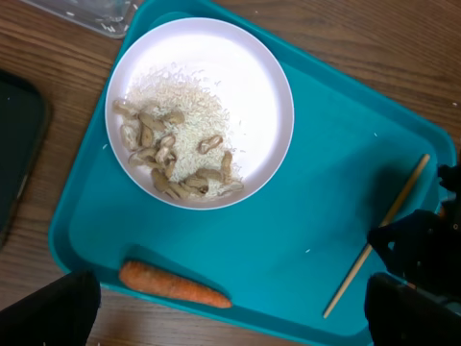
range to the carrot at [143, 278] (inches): 12
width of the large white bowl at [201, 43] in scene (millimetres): 185
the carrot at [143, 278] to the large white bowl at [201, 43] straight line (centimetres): 24
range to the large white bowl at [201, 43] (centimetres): 31
